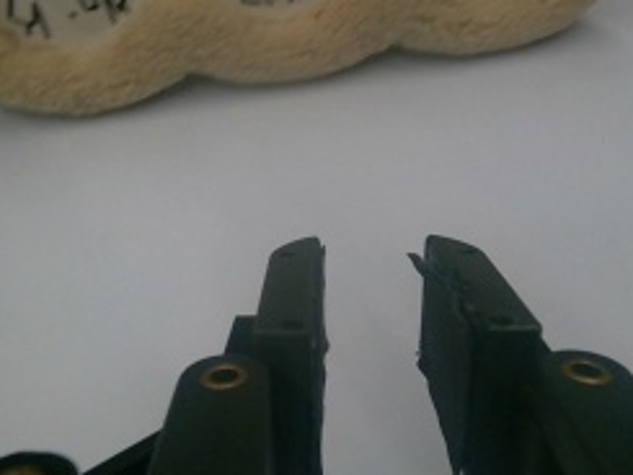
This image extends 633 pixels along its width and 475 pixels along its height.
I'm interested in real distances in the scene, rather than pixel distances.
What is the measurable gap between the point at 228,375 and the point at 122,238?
0.488 ft

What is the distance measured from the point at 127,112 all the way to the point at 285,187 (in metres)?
0.084

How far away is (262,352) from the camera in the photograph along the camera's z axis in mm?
76

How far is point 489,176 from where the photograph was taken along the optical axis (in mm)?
213

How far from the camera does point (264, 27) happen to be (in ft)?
0.764

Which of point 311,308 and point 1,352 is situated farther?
point 1,352

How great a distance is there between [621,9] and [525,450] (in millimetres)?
259

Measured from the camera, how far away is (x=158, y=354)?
0.181 m

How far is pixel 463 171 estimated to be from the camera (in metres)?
0.215

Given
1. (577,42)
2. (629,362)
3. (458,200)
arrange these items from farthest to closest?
(577,42) → (458,200) → (629,362)

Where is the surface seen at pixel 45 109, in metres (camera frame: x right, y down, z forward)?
(-0.117, -0.055, 0.244)

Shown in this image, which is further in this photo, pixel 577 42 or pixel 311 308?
pixel 577 42

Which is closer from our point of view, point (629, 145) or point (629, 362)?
point (629, 362)

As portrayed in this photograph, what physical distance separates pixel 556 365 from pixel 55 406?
156mm

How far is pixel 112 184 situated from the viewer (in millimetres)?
222

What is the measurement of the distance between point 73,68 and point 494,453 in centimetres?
22.4

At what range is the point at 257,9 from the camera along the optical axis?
0.769 feet

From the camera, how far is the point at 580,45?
0.250m

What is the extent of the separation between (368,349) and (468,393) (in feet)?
0.339

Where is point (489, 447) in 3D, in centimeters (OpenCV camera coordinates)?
(2.4, 2.9, 7.6)

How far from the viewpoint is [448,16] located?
0.775ft

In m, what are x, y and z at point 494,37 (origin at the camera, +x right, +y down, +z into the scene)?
(0.077, -0.087, 0.243)

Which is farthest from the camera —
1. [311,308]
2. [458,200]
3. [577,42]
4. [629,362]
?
[577,42]
